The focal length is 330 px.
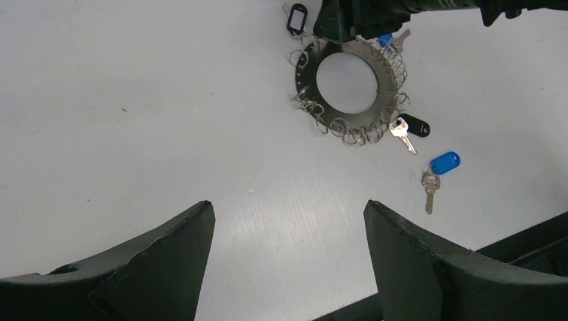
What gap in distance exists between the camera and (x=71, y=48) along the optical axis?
14.58 inches

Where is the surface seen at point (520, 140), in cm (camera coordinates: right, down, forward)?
(33.3, -2.9, 44.4)

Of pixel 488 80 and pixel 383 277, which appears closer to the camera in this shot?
pixel 383 277

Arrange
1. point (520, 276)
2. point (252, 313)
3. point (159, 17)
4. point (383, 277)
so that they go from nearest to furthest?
point (520, 276), point (383, 277), point (252, 313), point (159, 17)

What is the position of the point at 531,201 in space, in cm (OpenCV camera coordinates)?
(33.1, 5.5, 42.1)

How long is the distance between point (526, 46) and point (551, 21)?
0.079m

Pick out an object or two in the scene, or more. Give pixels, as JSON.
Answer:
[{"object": "ring", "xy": [308, 86]}]

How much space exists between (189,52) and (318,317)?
0.335 metres

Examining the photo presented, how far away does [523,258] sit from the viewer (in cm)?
40.3

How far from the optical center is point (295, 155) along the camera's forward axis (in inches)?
15.14

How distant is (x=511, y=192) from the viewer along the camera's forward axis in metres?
0.419

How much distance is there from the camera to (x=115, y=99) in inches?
14.33

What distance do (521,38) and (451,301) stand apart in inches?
22.95

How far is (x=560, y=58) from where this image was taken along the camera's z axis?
49.8cm

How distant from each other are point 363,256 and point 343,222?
4.6 cm

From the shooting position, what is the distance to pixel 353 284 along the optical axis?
36.0 cm

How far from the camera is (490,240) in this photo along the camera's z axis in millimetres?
398

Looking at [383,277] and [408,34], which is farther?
[408,34]
